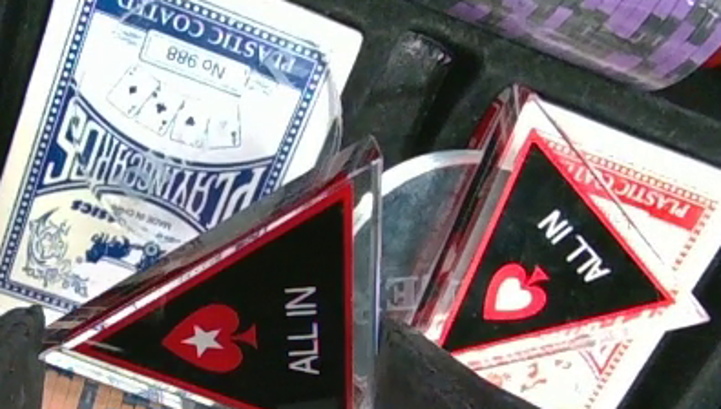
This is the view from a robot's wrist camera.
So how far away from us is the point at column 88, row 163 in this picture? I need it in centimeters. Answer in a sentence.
From where the picture was taken, the point at column 88, row 163 is about 16.8 centimeters away.
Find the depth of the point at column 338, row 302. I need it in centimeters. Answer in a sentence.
The point at column 338, row 302 appears at a camera distance of 13.7 centimeters.
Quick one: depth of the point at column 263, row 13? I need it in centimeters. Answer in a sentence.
The point at column 263, row 13 lies at roughly 16.6 centimeters from the camera.
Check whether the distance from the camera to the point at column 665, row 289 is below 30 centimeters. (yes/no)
yes
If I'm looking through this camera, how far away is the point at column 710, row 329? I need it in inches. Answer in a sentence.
In camera coordinates, the point at column 710, row 329 has a depth of 8.2 inches.
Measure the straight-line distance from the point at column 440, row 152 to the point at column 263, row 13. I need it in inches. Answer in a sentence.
Measured point to point, the point at column 440, row 152 and the point at column 263, row 13 are 2.0 inches apart.
